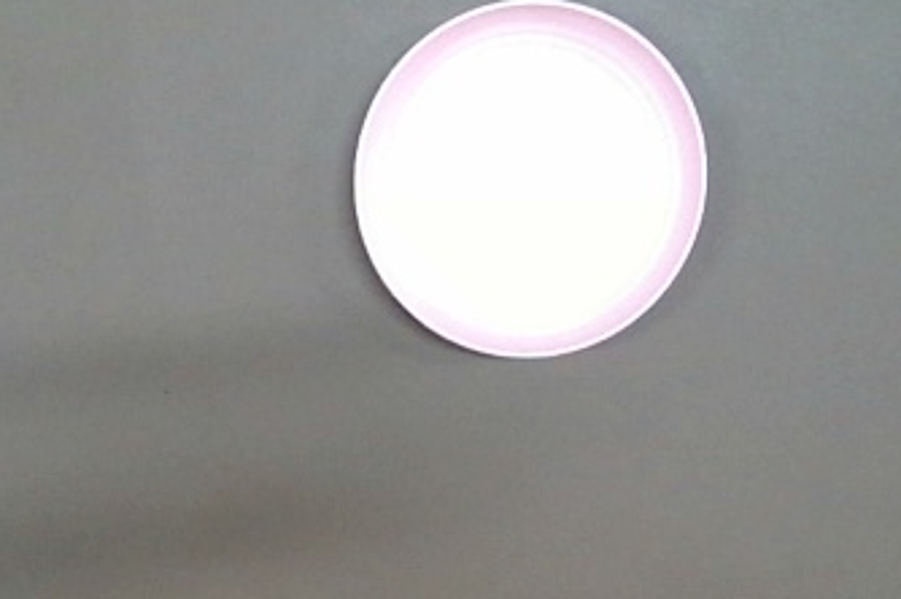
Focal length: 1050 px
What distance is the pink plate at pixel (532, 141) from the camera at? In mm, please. 588 millimeters
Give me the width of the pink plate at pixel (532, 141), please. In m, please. 0.195 meters
